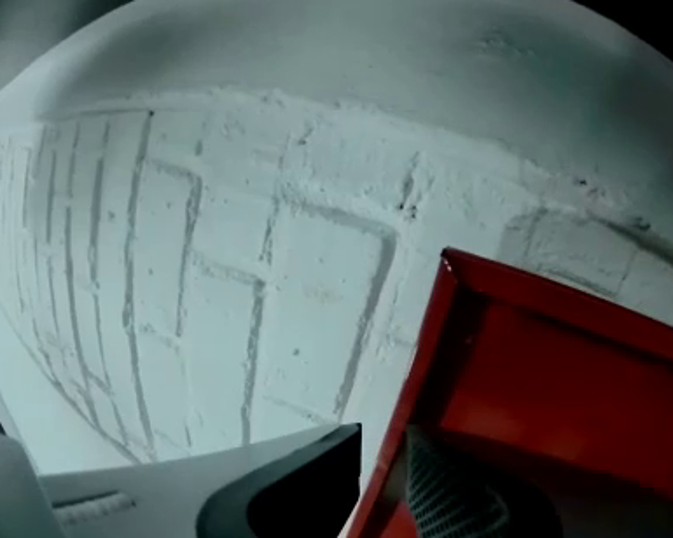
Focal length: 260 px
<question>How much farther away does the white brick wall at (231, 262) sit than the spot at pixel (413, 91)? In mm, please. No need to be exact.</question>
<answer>Approx. 48 mm</answer>
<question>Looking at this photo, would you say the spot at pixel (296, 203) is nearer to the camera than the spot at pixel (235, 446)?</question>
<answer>Yes</answer>
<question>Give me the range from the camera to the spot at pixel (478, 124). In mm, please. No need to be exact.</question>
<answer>Approx. 100 mm</answer>
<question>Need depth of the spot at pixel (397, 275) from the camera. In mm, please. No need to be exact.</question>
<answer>Approx. 125 mm</answer>
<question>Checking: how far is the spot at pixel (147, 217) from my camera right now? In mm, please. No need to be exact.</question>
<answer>Approx. 174 mm</answer>
